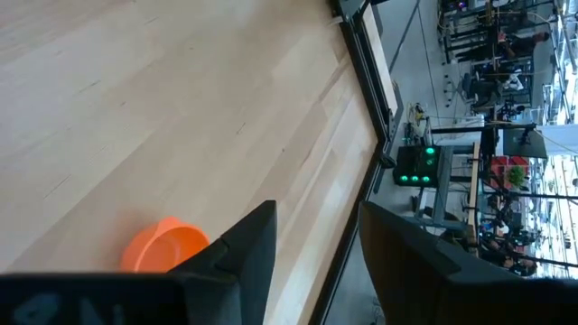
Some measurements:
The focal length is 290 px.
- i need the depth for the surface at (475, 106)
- 478.2 centimetres
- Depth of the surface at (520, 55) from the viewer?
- 430.2 centimetres
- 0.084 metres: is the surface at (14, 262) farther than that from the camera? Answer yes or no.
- yes
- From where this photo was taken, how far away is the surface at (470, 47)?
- 466.2 centimetres
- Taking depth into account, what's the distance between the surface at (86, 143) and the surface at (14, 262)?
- 8.2 centimetres
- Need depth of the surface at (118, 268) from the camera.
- 21.8 centimetres
